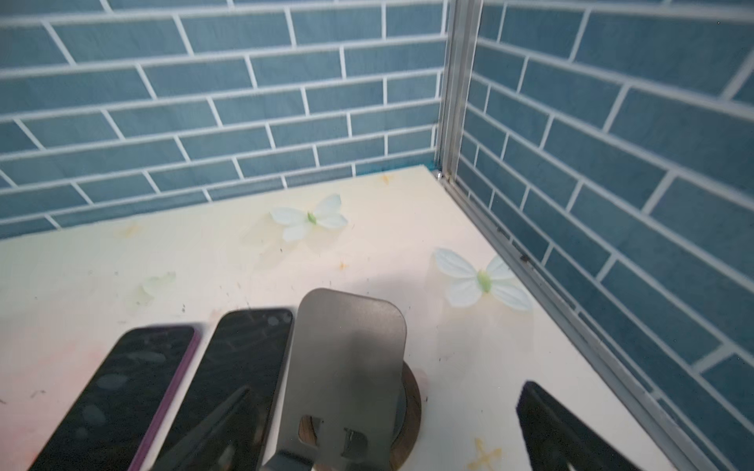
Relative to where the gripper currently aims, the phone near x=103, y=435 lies 20.2 centimetres left and 11.4 centimetres down.
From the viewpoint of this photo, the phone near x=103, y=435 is 19.2 centimetres away.
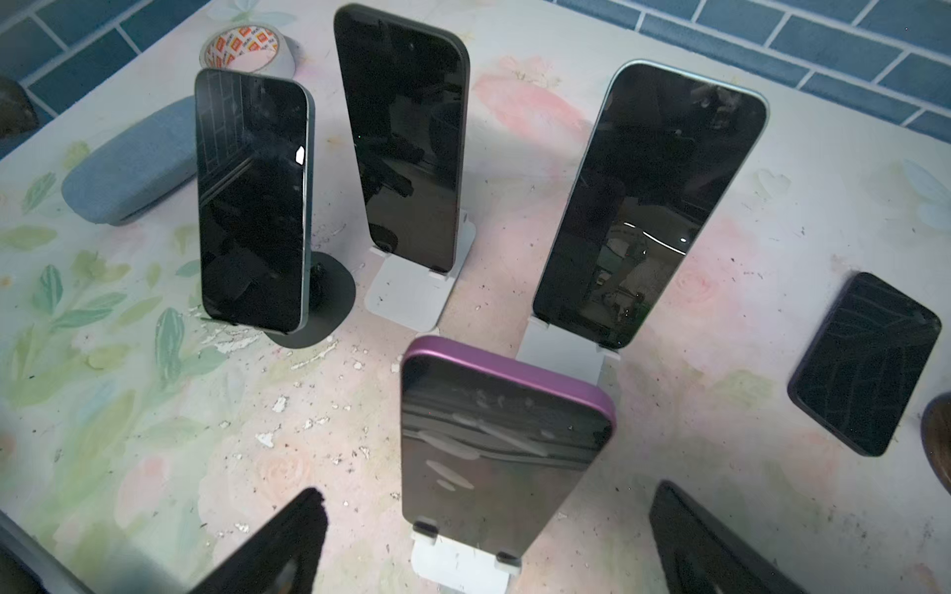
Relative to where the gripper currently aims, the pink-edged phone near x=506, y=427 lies 0.9 centimetres right and 0.4 centimetres up.
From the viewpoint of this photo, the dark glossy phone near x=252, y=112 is 19.8 centimetres away.
